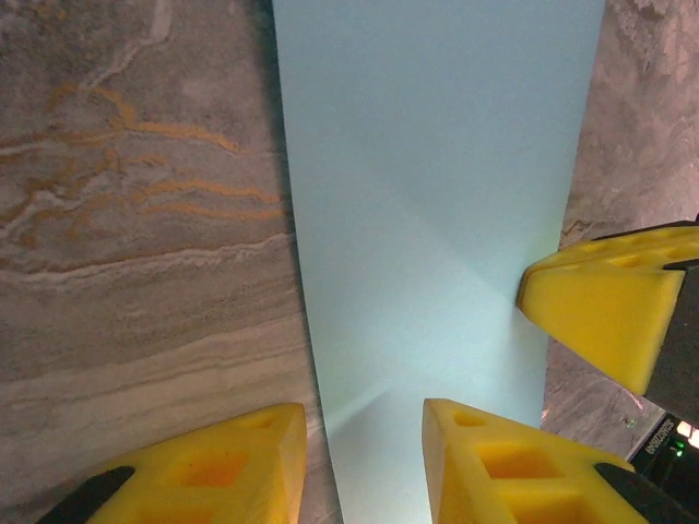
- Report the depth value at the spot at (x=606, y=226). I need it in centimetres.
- 16.8 cm
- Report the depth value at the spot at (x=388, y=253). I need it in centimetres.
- 9.6 cm
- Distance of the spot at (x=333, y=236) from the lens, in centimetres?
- 8.5 cm
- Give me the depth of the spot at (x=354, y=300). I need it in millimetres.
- 94 mm
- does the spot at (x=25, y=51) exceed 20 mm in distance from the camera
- yes
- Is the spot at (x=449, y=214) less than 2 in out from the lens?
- no
